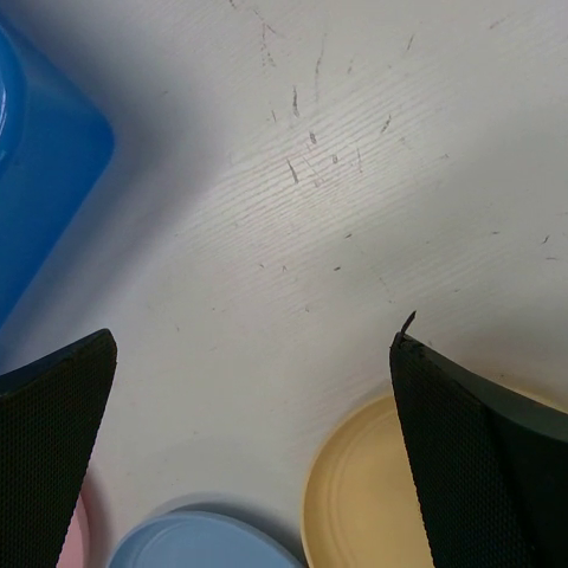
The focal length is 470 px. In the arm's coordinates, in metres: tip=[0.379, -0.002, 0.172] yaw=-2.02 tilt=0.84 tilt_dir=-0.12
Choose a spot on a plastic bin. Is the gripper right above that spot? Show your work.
Plastic bin: at (43, 153)
Where the gripper would land: (347, 293)
Error right in the image ≈ -0.162 m
Error up in the image ≈ 0.083 m
Image right, in the arm's axes = (cos(yaw), sin(yaw)) = (cos(-2.02), sin(-2.02)) = (-0.434, -0.901)
Image up, in the arm's axes = (-sin(yaw), cos(yaw)) = (0.901, -0.434)
Move = error right * image right + error up * image up = -0.162 * (-0.434, -0.901) + 0.083 * (0.901, -0.434) = (0.145, 0.110) m
Goal = tip + move = (0.379, -0.002) + (0.145, 0.110) = (0.524, 0.108) m
Distance to move = sqrt(0.145^2 + 0.110^2) = 0.182 m
Lined up (within 0.02 m)? 0.182 >= 0.02, so no
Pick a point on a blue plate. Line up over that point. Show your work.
Blue plate: at (185, 539)
Where the gripper would land: (347, 293)
Error right in the image ≈ -0.121 m
Error up in the image ≈ -0.196 m
Image right, in the arm's axes = (cos(yaw), sin(yaw)) = (cos(-2.02), sin(-2.02)) = (-0.434, -0.901)
Image up, in the arm's axes = (-sin(yaw), cos(yaw)) = (0.901, -0.434)
Move = error right * image right + error up * image up = -0.121 * (-0.434, -0.901) + (-0.196) * (0.901, -0.434) = (-0.124, 0.194) m
Goal = tip + move = (0.379, -0.002) + (-0.124, 0.194) = (0.255, 0.192) m
Distance to move = sqrt((-0.124)^2 + 0.194^2) = 0.230 m
Lined up before the move (within 0.02 m)? 0.230 >= 0.02, so no
